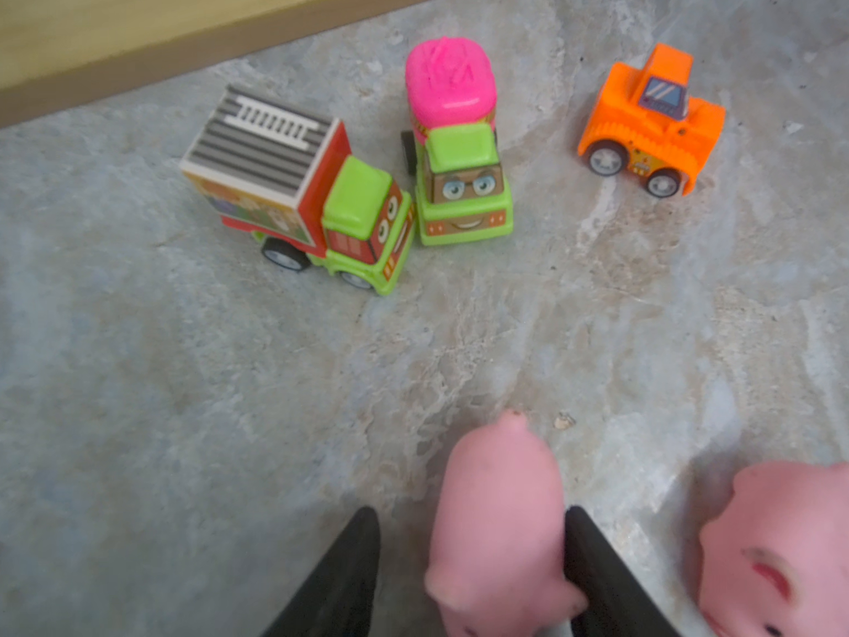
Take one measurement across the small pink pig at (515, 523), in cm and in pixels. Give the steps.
Real size ≈ 3.0 cm
Edges: (431, 542), (563, 514)
Size in pixels = √((563 - 431)² + (542 - 514)²) = 135 px
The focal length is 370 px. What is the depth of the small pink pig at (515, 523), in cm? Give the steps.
Depth = focal length × real size / size in pixels = 370 × 3.0 / 135 = 8.2 cm
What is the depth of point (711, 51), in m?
0.163
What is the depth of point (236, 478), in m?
0.100
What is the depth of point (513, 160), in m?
0.137
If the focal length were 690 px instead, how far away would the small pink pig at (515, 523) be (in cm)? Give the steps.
Depth = focal length × real size / size in pixels = 690 × 3.0 / 135 = 15.3 cm
